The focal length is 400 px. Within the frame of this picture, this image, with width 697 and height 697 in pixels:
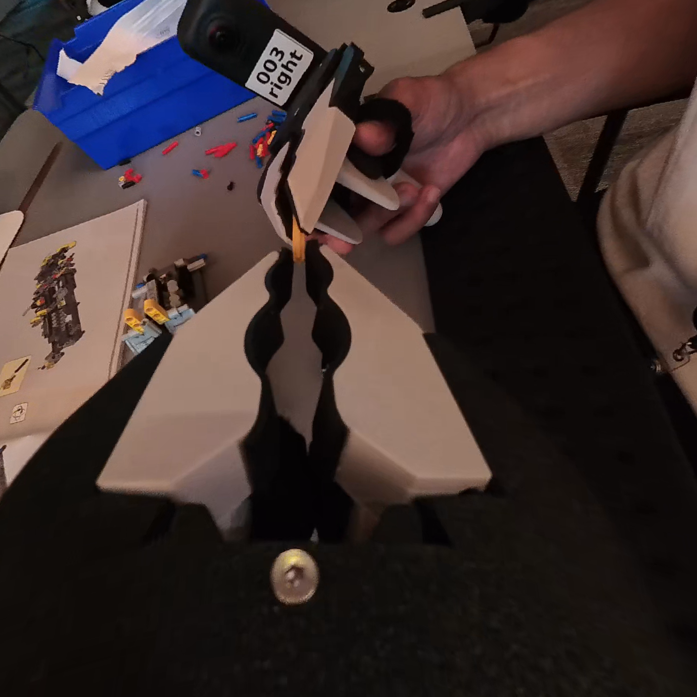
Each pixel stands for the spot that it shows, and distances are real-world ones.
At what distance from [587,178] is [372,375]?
3.350 feet

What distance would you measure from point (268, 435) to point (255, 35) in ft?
0.810

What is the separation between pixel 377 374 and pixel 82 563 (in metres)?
0.059

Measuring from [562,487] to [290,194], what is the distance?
0.133m

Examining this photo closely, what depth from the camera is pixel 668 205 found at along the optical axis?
0.808ft

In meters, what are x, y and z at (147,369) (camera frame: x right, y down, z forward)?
(-0.044, 0.004, 0.083)

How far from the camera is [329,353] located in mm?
103

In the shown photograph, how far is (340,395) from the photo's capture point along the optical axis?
0.270 ft

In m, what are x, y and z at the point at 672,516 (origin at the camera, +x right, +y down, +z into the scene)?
(0.135, 0.069, 0.200)

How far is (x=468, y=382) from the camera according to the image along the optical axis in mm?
89

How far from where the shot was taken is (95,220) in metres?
0.418

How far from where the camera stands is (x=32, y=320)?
0.367m

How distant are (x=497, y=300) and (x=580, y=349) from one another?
50 mm

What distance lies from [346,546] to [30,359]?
41.4 centimetres

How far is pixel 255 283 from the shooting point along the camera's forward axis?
0.363ft

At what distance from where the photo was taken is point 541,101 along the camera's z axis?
0.935ft

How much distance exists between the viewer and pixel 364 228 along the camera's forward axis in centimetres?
25.3

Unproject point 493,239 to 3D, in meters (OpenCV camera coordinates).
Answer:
(0.095, -0.076, 0.276)
